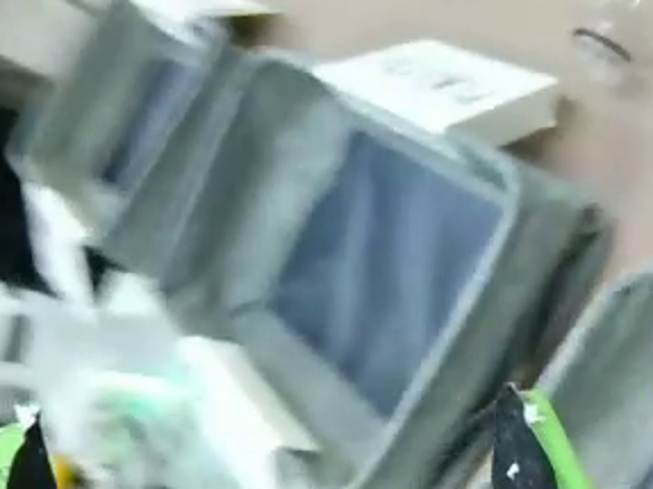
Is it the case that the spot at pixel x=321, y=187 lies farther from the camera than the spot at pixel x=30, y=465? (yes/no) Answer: yes
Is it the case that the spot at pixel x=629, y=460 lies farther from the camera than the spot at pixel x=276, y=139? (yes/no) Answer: no
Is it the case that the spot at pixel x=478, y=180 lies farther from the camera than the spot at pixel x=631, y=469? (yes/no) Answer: yes
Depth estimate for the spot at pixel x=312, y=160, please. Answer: The z-distance from the camera to the spot at pixel x=312, y=160 is 62.8 cm.
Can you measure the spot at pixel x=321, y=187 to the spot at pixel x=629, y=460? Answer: The distance separating the spot at pixel x=321, y=187 and the spot at pixel x=629, y=460 is roughly 34.3 cm.
